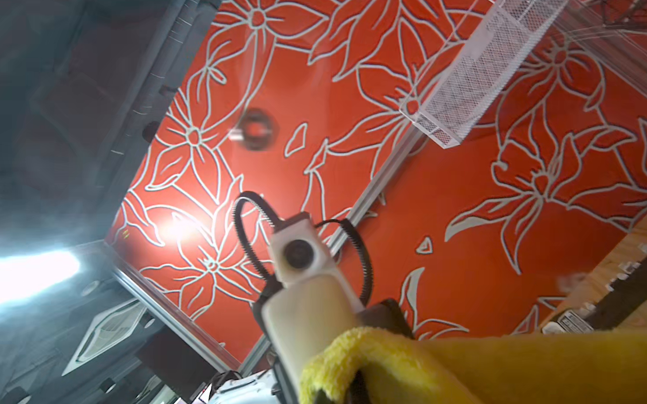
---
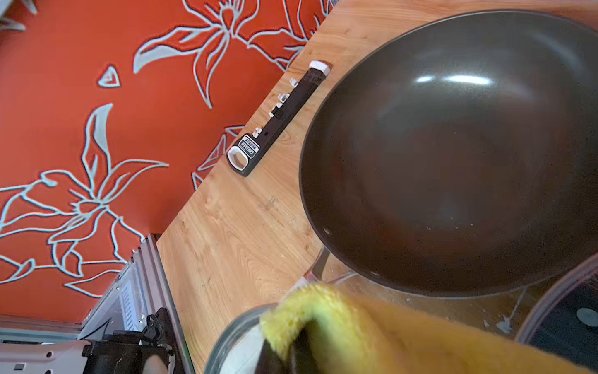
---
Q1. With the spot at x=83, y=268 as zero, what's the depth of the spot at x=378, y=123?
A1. -8.9 in

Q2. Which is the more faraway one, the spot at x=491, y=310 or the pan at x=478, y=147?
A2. The pan at x=478, y=147

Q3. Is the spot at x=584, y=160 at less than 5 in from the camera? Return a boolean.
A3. False

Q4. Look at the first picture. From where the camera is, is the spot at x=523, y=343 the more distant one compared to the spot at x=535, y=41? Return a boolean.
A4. False

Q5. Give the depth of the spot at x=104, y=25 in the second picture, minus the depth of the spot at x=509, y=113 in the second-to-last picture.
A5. -4.8 in

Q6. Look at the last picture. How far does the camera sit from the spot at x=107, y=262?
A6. 25.9 in

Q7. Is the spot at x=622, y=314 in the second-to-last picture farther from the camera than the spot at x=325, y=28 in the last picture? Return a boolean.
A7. False

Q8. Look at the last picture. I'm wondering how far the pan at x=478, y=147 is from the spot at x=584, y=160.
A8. 3.8 in

